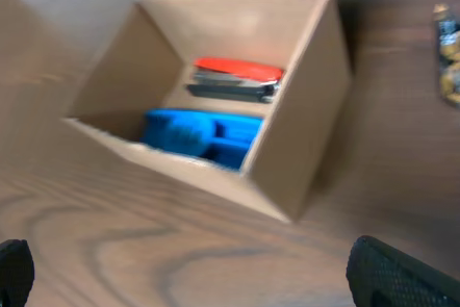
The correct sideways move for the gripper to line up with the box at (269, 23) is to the right.
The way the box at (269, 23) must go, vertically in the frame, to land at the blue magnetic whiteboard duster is down.
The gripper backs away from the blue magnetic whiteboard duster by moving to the left.
